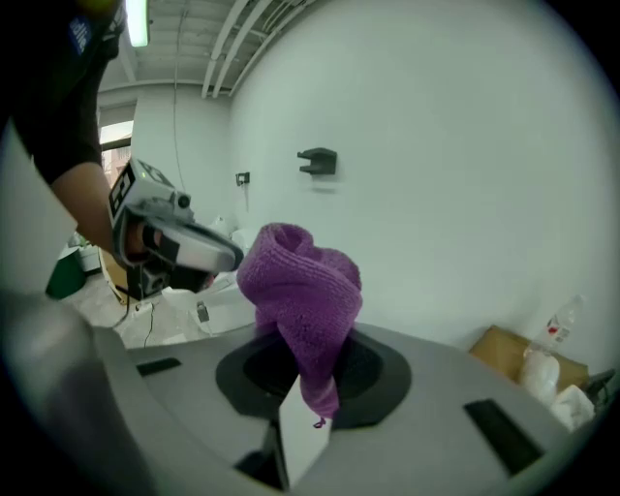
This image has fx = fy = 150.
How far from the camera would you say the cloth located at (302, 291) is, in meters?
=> 0.074 m from the camera.
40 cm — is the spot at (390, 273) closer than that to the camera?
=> no
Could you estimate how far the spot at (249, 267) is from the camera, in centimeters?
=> Roughly 7.6 cm from the viewpoint.
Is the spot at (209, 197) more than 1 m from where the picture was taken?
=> yes
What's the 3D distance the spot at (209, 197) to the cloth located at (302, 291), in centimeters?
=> Approximately 270.1 cm.
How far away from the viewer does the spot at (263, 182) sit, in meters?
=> Somewhere near 1.108 m.
